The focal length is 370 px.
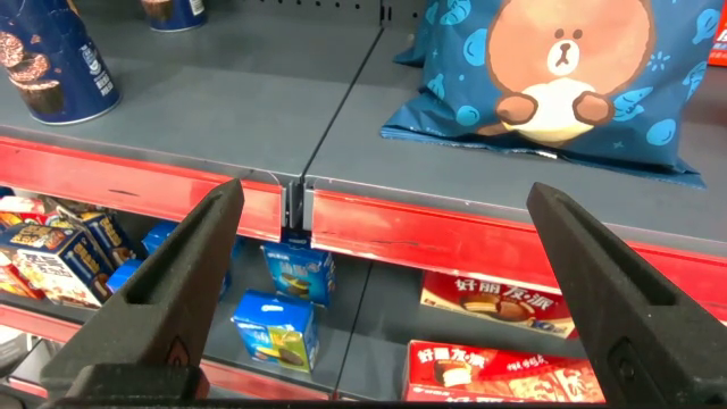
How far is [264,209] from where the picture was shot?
257 mm

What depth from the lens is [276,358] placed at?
1.753 feet

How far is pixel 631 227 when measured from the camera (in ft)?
0.71

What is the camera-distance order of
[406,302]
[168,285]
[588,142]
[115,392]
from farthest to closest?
[406,302] → [588,142] → [168,285] → [115,392]

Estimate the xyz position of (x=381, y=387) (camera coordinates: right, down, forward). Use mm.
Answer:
(29, 268, 534)

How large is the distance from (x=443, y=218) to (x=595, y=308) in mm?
144

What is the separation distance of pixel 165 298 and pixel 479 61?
0.22 m

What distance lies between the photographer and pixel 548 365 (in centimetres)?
45.5

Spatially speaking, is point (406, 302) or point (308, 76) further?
point (406, 302)

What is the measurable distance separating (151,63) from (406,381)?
1.528 feet

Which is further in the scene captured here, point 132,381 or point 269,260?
point 269,260

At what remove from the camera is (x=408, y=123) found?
0.28 meters

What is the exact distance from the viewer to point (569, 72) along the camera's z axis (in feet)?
0.71

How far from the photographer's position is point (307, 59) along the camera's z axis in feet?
1.27

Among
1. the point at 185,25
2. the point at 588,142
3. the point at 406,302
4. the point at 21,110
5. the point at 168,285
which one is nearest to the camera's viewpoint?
the point at 168,285

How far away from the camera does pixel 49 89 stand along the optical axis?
0.923 feet

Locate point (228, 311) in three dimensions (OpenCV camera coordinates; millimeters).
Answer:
(-215, 178, 604)

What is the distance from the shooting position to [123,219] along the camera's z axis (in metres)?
0.64

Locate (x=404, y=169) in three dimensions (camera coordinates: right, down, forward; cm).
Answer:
(3.0, -2.2, 25.5)

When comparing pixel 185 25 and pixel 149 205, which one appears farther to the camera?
pixel 185 25

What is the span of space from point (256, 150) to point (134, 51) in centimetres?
24.3

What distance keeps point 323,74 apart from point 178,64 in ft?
0.50

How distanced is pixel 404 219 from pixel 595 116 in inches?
5.11
